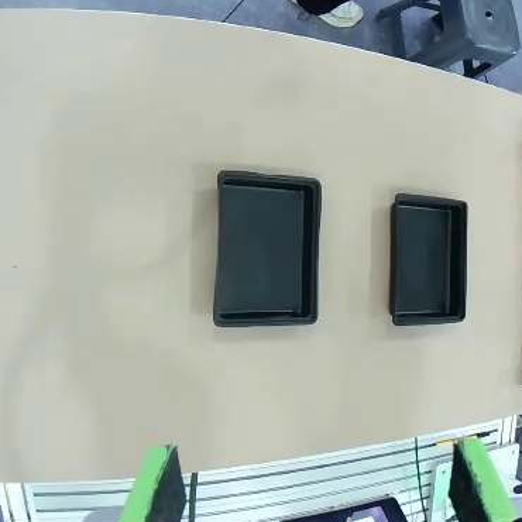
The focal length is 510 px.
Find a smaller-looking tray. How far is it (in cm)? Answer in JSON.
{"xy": [426, 223], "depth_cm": 76.2}
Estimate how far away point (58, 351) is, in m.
0.56
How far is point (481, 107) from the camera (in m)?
0.80
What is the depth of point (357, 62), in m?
0.69
